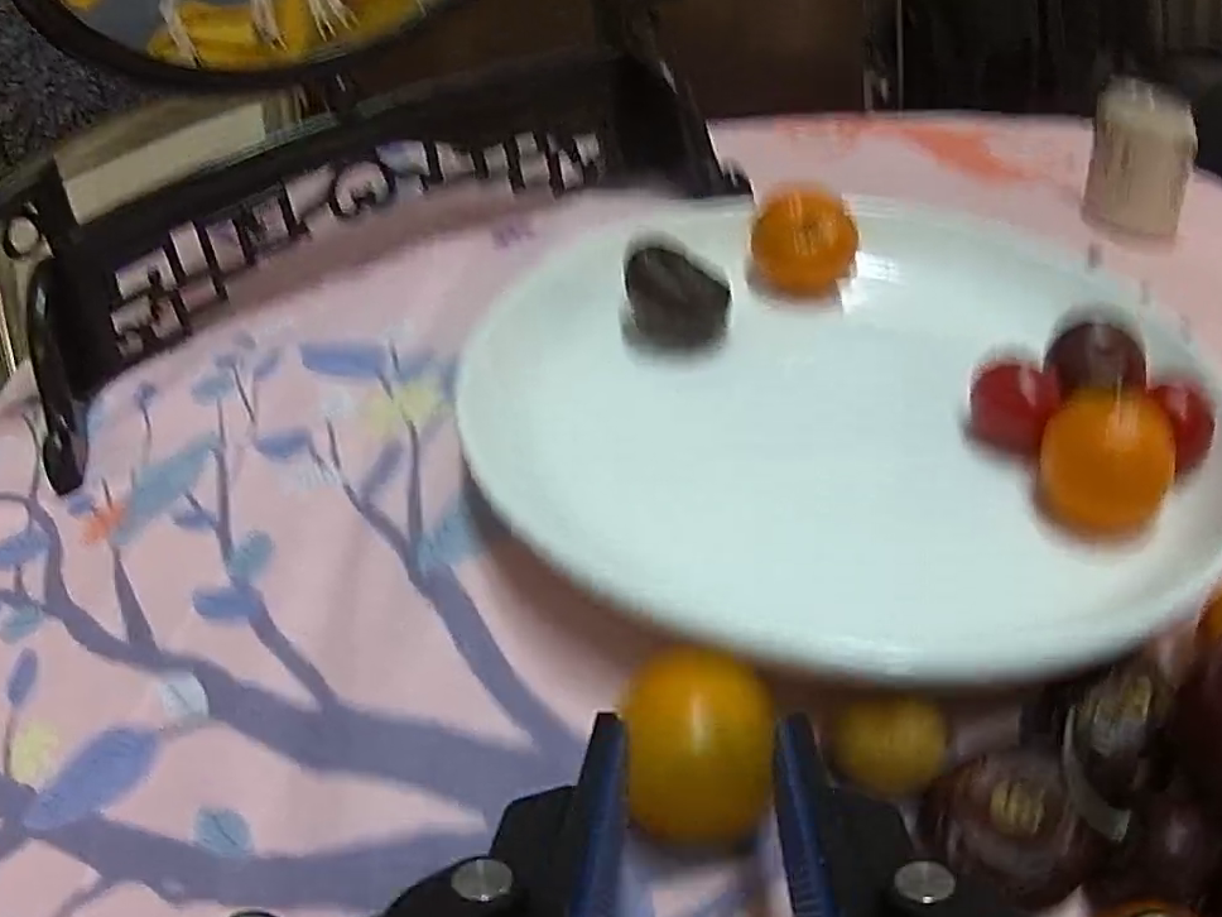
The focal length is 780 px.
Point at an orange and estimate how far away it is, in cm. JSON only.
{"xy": [696, 713], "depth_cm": 14.0}
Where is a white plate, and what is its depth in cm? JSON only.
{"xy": [788, 495], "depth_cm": 22.7}
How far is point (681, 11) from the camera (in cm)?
92.1
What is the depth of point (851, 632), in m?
0.186
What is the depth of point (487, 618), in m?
0.203
